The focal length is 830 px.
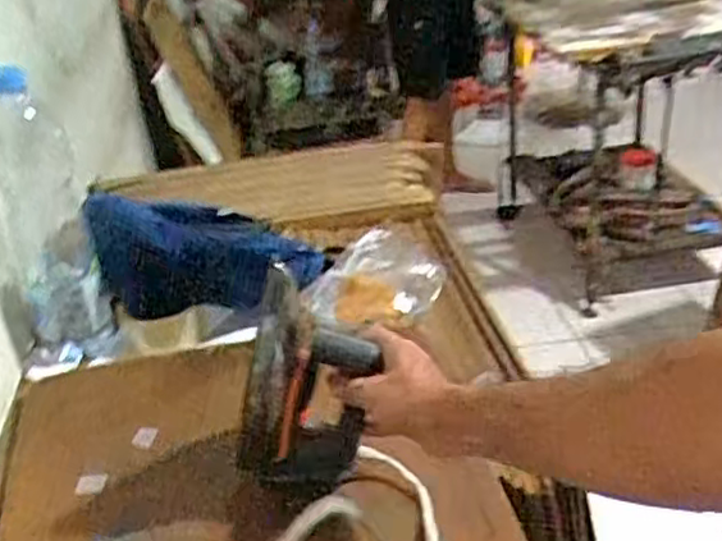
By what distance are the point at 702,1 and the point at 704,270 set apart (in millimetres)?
802

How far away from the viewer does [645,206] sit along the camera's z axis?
99.14 inches

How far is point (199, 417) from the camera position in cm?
84.3

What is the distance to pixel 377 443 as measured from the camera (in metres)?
0.752

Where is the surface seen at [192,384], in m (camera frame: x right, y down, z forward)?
(-0.180, 0.122, 0.878)

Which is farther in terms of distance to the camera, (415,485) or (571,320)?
(571,320)

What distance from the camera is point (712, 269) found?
259.9 centimetres

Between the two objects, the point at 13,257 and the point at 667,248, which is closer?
the point at 13,257

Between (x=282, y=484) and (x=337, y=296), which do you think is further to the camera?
(x=337, y=296)

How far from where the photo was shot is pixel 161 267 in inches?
38.60

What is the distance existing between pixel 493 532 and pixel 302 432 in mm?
191

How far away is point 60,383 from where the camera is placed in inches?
36.08

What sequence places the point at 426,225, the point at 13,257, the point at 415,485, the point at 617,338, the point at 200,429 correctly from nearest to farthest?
the point at 415,485 → the point at 200,429 → the point at 13,257 → the point at 426,225 → the point at 617,338

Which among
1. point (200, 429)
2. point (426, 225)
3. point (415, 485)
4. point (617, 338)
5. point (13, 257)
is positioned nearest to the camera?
point (415, 485)

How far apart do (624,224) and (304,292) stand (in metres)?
1.713

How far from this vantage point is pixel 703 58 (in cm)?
214.4

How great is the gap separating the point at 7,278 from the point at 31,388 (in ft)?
0.431

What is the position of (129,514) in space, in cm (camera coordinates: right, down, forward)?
(-21.6, 22.9, 76.4)

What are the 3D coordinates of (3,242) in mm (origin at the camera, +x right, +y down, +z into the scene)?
(-411, -32, 946)

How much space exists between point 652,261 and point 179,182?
157.5 centimetres

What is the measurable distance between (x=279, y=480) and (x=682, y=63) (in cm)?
175.0

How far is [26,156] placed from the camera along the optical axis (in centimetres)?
89.5

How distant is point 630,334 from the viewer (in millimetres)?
2454
